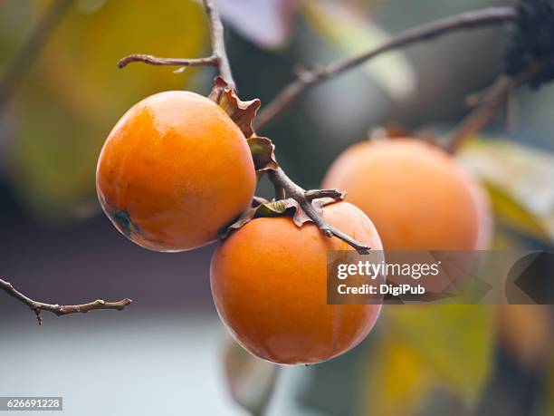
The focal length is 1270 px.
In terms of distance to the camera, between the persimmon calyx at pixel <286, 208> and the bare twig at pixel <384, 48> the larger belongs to the bare twig.
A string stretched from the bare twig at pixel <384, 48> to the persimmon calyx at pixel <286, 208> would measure seven inches.
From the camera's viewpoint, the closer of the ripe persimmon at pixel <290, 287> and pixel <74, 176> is the ripe persimmon at pixel <290, 287>.
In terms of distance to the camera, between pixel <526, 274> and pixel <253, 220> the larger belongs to pixel <526, 274>.
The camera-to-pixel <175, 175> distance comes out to nineteen inches.
